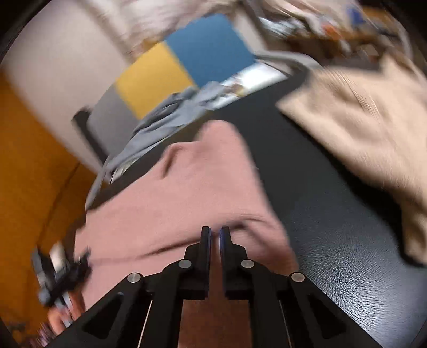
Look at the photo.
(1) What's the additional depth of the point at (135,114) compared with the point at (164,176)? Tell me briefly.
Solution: It's 57.7 cm deeper.
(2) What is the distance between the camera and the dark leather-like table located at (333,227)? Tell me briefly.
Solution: It's roughly 11.0 cm from the lens.
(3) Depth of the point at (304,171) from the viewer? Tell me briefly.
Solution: I'd say 15.8 cm.
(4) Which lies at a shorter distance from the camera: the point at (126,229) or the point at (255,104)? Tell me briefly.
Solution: The point at (126,229) is closer.
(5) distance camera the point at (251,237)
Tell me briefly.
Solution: That's 12.2 cm.
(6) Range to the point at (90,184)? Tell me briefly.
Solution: Estimated at 125.4 cm.
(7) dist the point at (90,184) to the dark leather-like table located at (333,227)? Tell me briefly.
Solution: Around 172.5 cm.
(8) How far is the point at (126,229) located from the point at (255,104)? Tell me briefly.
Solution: Around 33.0 cm, point to point.
